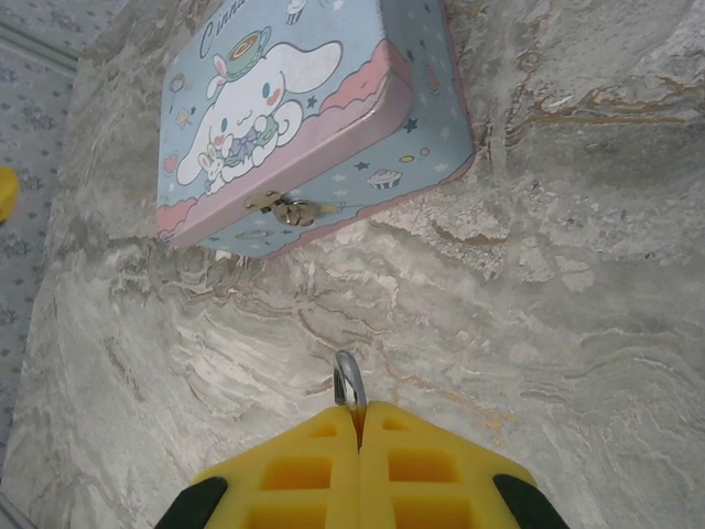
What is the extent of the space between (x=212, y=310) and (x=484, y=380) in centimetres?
22.5

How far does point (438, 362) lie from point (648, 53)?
0.503ft

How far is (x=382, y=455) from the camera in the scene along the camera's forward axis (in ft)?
0.229

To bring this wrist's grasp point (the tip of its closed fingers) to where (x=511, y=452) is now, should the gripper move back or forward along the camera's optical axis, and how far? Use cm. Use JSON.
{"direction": "forward", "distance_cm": 8.1}

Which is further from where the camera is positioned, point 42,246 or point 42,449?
point 42,246

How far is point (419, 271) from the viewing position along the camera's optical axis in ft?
0.718

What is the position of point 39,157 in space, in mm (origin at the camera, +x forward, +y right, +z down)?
(752, -556, -191)

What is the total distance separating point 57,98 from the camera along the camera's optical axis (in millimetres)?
784

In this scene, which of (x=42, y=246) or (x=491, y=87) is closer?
(x=491, y=87)

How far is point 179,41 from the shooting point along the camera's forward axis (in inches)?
18.62

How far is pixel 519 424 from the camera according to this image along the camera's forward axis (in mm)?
174

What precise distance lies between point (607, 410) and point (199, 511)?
0.152 meters

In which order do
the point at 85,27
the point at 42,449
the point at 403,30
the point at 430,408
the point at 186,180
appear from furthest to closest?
the point at 85,27 → the point at 42,449 → the point at 186,180 → the point at 430,408 → the point at 403,30

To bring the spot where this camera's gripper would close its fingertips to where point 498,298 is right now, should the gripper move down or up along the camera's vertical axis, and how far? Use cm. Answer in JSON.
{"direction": "up", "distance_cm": 2.1}

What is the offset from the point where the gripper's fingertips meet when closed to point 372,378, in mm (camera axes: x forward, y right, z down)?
(133, 9, 24)

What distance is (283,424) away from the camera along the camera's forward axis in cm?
26.3

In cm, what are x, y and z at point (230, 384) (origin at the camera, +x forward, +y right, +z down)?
(30.5, -8.7, 8.4)

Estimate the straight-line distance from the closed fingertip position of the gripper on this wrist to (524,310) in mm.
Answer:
114

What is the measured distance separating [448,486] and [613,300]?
0.431 ft

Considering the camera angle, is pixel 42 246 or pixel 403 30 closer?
pixel 403 30

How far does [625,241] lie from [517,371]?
0.066m

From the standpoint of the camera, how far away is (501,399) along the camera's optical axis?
0.593 feet

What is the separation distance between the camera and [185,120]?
0.252 meters

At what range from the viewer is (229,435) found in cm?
29.5

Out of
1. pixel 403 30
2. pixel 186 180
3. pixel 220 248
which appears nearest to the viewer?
pixel 403 30

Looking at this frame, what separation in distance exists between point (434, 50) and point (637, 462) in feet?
0.607

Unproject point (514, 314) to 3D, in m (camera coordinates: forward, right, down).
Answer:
(0.183, 0.069, 0.021)
